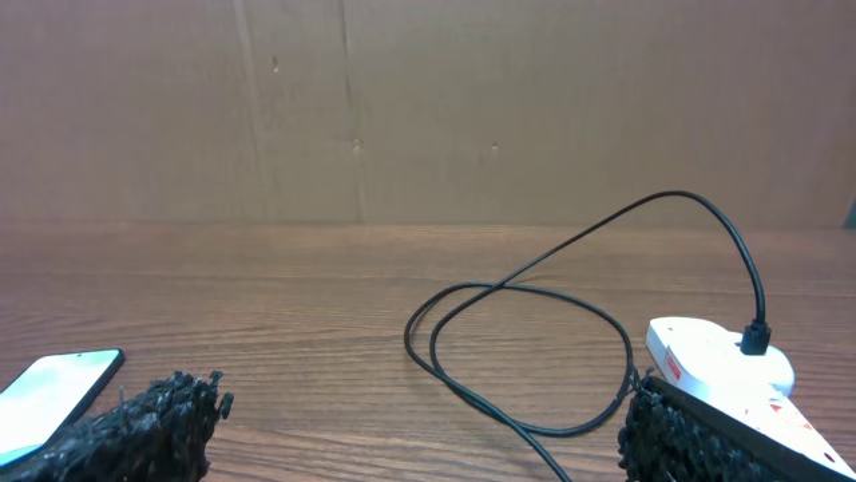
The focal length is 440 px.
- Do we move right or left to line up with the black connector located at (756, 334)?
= right
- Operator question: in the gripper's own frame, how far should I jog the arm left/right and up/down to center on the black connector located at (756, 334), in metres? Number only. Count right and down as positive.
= (0.23, 0.11)
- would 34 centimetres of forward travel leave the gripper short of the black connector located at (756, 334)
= no
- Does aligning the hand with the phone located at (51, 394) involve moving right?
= no
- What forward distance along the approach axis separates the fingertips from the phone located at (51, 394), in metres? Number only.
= 0.18
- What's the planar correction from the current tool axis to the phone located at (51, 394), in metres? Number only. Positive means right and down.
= (-0.29, 0.17)
